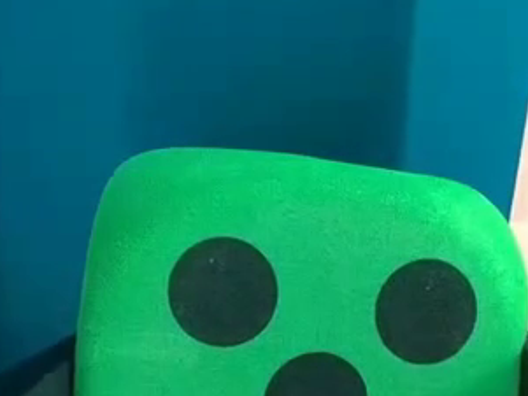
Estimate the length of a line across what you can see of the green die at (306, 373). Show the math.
Actual size: about 7.2 cm
Opposite edges: (78, 361), (516, 385)
Size in pixels = sqrt((516 - 78)^2 + (385 - 361)^2) = 439 px
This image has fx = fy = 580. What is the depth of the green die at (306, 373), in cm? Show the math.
Depth = focal length * actual size / size in pixels = 580 * 7.2 / 439 = 9.5 cm
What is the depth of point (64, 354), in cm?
9.4
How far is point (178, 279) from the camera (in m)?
0.09
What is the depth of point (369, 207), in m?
0.09
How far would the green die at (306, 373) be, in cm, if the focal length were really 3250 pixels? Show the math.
Depth = focal length * actual size / size in pixels = 3250 * 7.2 / 439 = 53.3 cm
